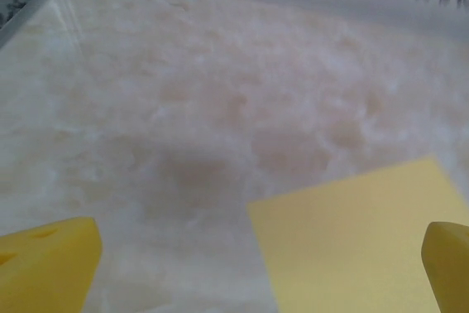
Q1. How much further along its pointing direction must the tool tip go to reach the level of the sheet near (365,238)? A rough figure will do.
A1. 0.12 metres

Q2. L/R offset to the sheet near (365,238) from the tips? A rough figure will do.
A2. Right 0.08 metres

Q3. Using the camera on the wrist, should the hand be nudged up or down to point right at the sheet near (365,238)?
A3. Down

